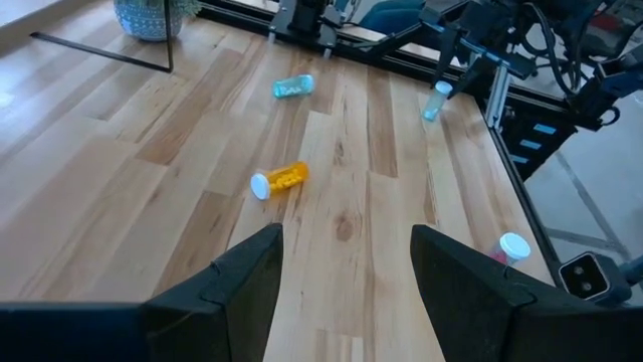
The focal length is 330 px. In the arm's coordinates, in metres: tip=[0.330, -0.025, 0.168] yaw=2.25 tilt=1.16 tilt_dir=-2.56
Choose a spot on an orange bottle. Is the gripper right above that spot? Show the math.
Orange bottle: at (271, 182)
Spot straight below the gripper: below the picture
Gap right in the picture ≈ -0.030 m
Gap up in the picture ≈ 0.184 m
Picture right, in the arm's axes = (cos(yaw), sin(yaw)) = (cos(2.25), sin(2.25)) = (-0.628, 0.778)
Picture up, in the arm's axes = (-sin(yaw), cos(yaw)) = (-0.778, -0.628)
Move = gap right × picture right + gap up × picture up = -0.030 × (-0.628, 0.778) + 0.184 × (-0.778, -0.628) = (-0.124, -0.139) m
Target = tip + move = (0.330, -0.025) + (-0.124, -0.139) = (0.206, -0.164) m
Distance to move = √((-0.124)² + (-0.139)²) = 0.186 m
Lined up (within 0.02 m)? 0.186 ≥ 0.02, so no
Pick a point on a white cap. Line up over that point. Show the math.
White cap: at (514, 245)
Spot straight below the gripper: below the picture
Gap right in the picture ≈ 0.205 m
Gap up in the picture ≈ 0.115 m
Picture right, in the arm's axes = (cos(yaw), sin(yaw)) = (cos(2.25), sin(2.25)) = (-0.628, 0.778)
Picture up, in the arm's axes = (-sin(yaw), cos(yaw)) = (-0.778, -0.628)
Move = gap right × picture right + gap up × picture up = 0.205 × (-0.628, 0.778) + 0.115 × (-0.778, -0.628) = (-0.218, 0.087) m
Target = tip + move = (0.330, -0.025) + (-0.218, 0.087) = (0.112, 0.062) m
Distance to move = √((-0.218)² + 0.087²) = 0.235 m
Already lined up (within 0.02 m)? 0.235 ≥ 0.02, so no
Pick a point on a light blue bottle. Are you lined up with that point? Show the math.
Light blue bottle: at (297, 85)
Spot straight below the gripper: below the picture
Gap right in the picture ≈ -0.016 m
Gap up in the picture ≈ 0.394 m
Picture right, in the arm's axes = (cos(yaw), sin(yaw)) = (cos(2.25), sin(2.25)) = (-0.628, 0.778)
Picture up, in the arm's axes = (-sin(yaw), cos(yaw)) = (-0.778, -0.628)
Move = gap right × picture right + gap up × picture up = -0.016 × (-0.628, 0.778) + 0.394 × (-0.778, -0.628) = (-0.296, -0.260) m
Target = tip + move = (0.330, -0.025) + (-0.296, -0.260) = (0.034, -0.285) m
Distance to move = √((-0.296)² + (-0.260)²) = 0.394 m
Lined up (within 0.02 m)? 0.394 ≥ 0.02, so no
